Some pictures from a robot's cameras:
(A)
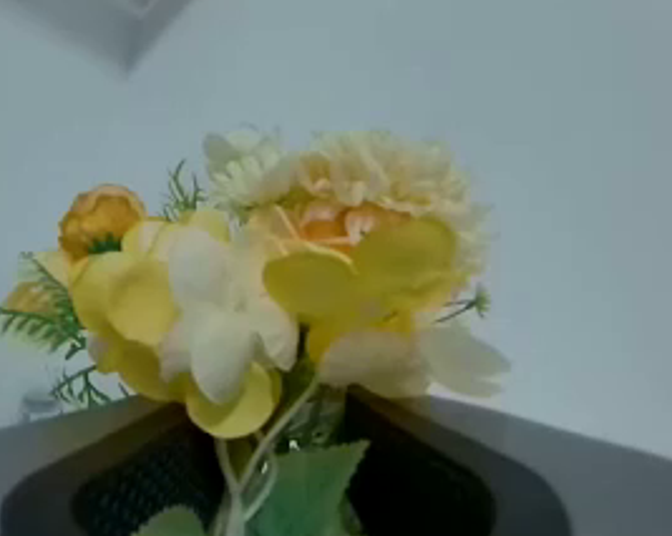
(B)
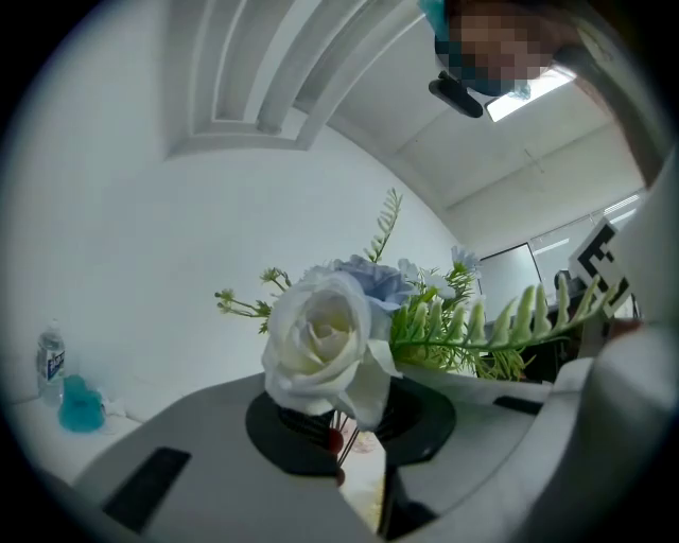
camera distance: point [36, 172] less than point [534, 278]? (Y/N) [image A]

N.

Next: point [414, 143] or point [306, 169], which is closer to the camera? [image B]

point [306, 169]

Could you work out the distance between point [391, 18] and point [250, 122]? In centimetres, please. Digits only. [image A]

26.7

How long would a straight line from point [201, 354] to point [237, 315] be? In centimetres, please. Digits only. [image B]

14.6

